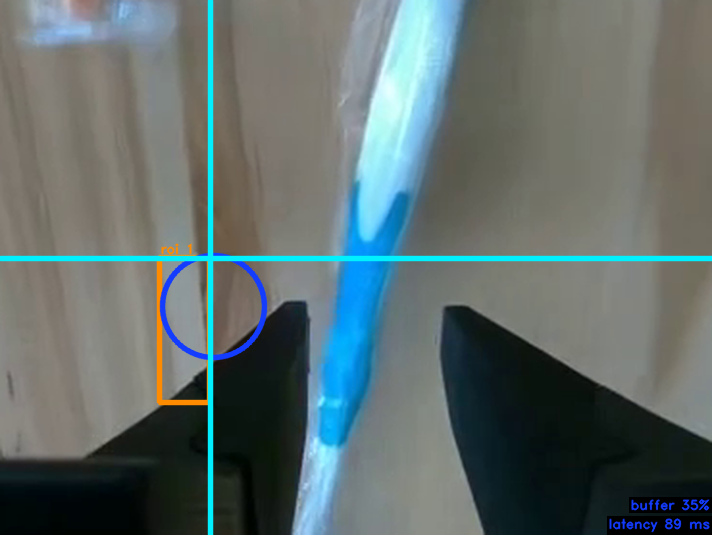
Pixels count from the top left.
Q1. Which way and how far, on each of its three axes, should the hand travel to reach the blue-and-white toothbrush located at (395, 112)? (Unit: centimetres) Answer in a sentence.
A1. Getting the fingertips onto the blue-and-white toothbrush located at (395, 112) requires moving 0.5 centimeters to the right, 3.6 centimeters up and 2.5 centimeters forward.

